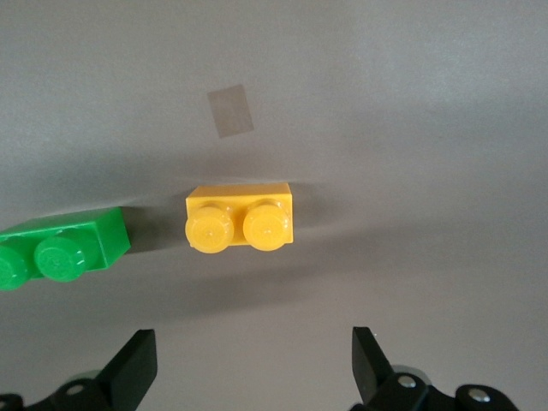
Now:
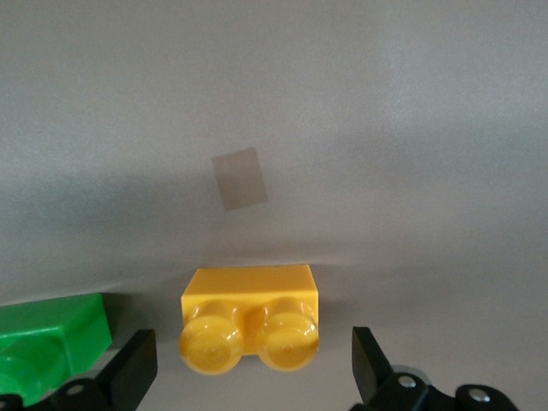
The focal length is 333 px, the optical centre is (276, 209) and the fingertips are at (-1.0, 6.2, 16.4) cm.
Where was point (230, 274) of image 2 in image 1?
[224, 188]
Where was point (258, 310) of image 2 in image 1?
[245, 210]
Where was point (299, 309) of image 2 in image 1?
[276, 205]
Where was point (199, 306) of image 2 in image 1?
[200, 204]
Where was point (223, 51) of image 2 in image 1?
[215, 1]
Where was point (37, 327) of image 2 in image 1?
[76, 223]
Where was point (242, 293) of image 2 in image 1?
[233, 196]
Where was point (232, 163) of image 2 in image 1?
[224, 98]
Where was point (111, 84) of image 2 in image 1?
[122, 29]
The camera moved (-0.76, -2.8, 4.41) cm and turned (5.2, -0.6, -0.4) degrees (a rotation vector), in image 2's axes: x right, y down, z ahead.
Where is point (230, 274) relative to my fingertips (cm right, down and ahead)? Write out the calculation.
In image 1: (224, 188)
Lens distortion: small
Without the rotation = (224, 188) rotated by (-5.2, 0.6, 0.4) degrees = (228, 218)
Shift in y = 218 - 274 = -56 px
Pixels from centre = 218 - 209 = 9 px
Depth = (focal length * move down - pixels from centre * move ahead) / shift = (333 * (-2.8) - 9 * 4.41) / (-56) = (-932.4 - 39.69) / (-56) = -972.09 / (-56) = 17.4 cm
Right of the camera = (x - centre x) * depth / focal length = (230 - 276) * 17.4 / 333 = -2.4 cm
Down from the camera = (y - centre y) * depth / focal length = (274 - 209) * 17.4 / 333 = 3.4 cm
Offset = (right, down, depth) - fingertips = (-2.4, 3.4, 17.4) - (-1.0, 6.2, 16.4) = (-1.4, -2.8, 1.0) cm
Between the fingers? no
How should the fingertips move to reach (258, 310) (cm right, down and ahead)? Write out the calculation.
In image 1: (245, 210)
Lens distortion: small
Without the rotation = (245, 210) rotated by (-5.2, 0.6, 0.4) degrees = (248, 240)
Shift in y = 240 - 310 = -70 px
Pixels from centre = 240 - 209 = 31 px
Depth = (focal length * move down - pixels from centre * move ahead) / shift = (333 * (-2.8) - 31 * 4.41) / (-70) = (-932.4 - 136.71) / (-70) = -1069.11 / (-70) = 15.3 cm
Right of the camera = (x - centre x) * depth / focal length = (258 - 276) * 15.3 / 333 = -0.8 cm
Down from the camera = (y - centre y) * depth / focal length = (310 - 209) * 15.3 / 333 = 4.6 cm
Offset = (right, down, depth) - fingertips = (-0.8, 4.6, 15.3) - (-1.0, 6.2, 16.4) = (0.2, -1.6, -1.1) cm
Between the fingers? maybe
